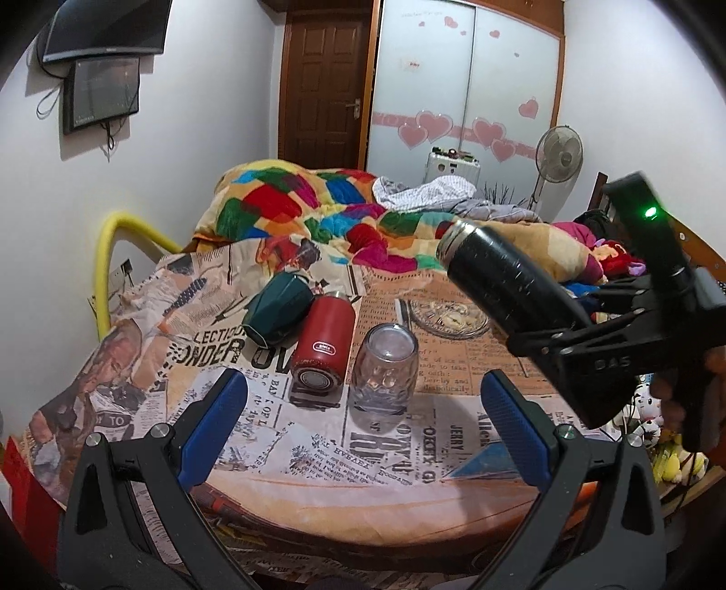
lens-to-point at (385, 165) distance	2.010 m
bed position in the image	(454, 363)
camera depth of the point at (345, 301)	0.348 m
